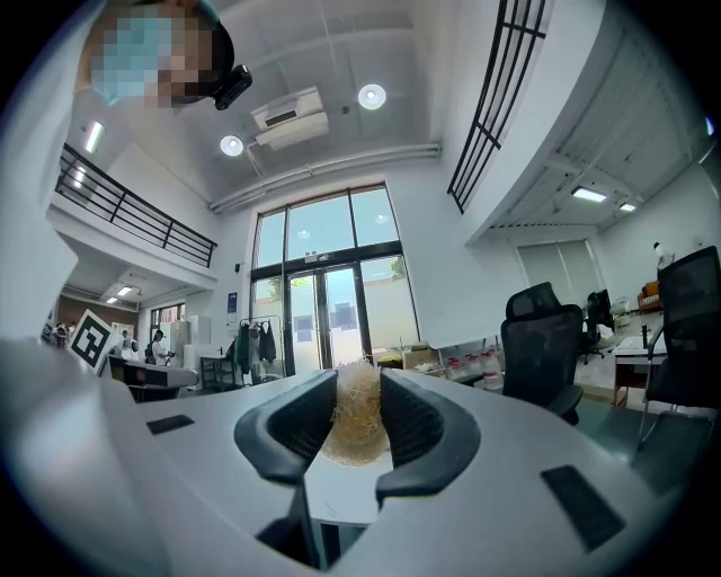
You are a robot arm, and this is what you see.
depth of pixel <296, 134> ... 2.80 meters
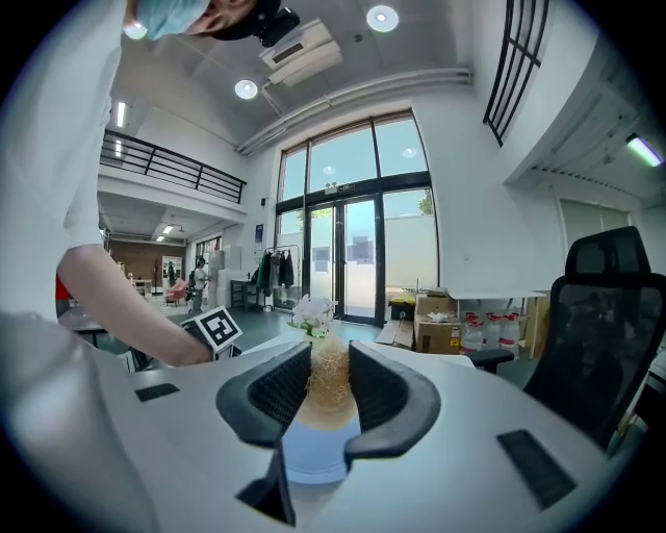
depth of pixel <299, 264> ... 3.25 meters
